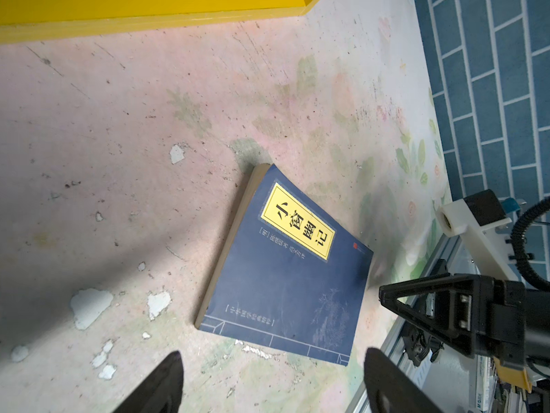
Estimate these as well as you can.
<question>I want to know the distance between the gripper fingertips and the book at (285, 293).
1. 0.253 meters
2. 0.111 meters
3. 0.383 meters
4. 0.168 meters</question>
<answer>2.</answer>
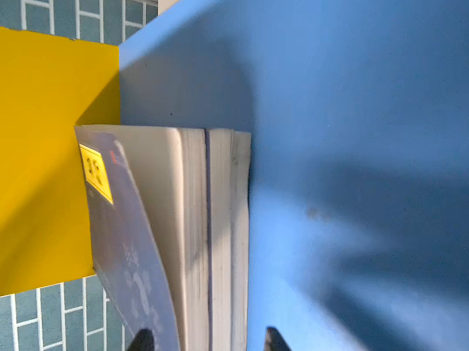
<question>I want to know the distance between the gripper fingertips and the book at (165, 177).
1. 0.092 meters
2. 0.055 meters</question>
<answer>2.</answer>
